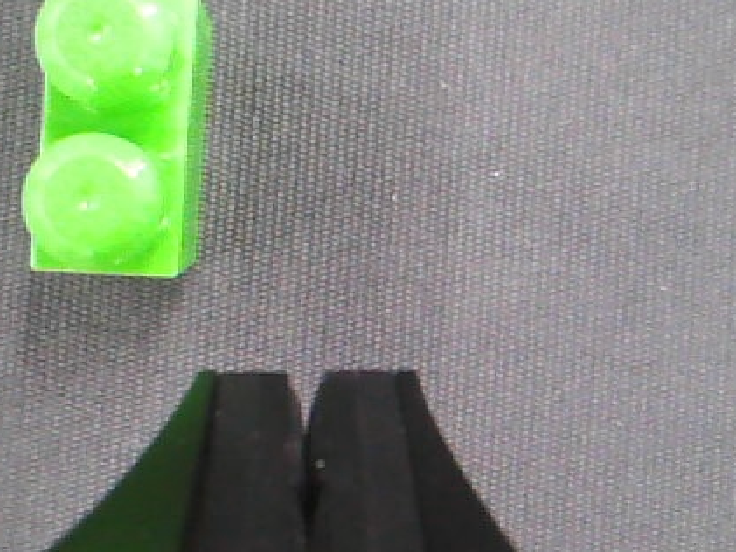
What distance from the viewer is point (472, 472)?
229mm

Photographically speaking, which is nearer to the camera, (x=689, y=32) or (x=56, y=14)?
(x=56, y=14)

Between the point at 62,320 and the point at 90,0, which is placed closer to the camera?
the point at 90,0

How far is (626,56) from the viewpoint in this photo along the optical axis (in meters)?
0.216

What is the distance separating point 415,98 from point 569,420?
9.1 centimetres

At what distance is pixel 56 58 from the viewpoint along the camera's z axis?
163 mm

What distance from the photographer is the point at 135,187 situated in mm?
168

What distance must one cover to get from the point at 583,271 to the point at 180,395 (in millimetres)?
107

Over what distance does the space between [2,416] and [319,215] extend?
9.3cm

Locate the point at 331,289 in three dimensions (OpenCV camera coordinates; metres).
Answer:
(-0.010, 0.003, 0.224)

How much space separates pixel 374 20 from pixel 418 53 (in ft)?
0.047

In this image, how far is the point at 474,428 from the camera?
0.745ft

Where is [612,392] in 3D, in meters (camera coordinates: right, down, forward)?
(0.062, 0.029, 0.234)

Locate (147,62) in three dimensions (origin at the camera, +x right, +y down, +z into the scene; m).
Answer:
(-0.044, -0.042, 0.166)

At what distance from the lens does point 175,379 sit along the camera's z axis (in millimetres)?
217

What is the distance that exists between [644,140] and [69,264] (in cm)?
14.5

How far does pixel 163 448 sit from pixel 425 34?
0.155 metres

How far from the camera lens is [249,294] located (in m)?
0.221

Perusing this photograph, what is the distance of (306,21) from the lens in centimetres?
21.8

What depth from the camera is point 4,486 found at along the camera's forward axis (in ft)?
0.710
